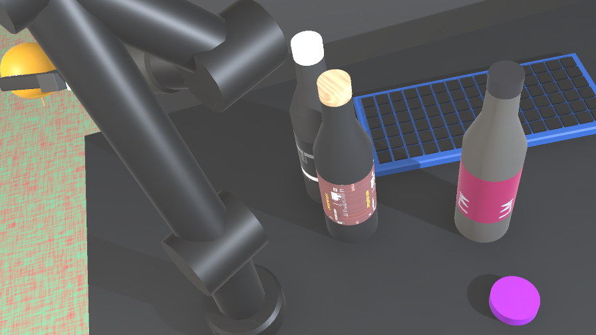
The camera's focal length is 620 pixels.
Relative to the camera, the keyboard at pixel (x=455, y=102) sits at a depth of 798 millimetres.
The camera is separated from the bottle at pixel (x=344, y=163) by 599 millimetres.
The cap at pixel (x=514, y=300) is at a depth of 630 millimetres.
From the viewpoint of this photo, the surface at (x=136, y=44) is 453 millimetres away.
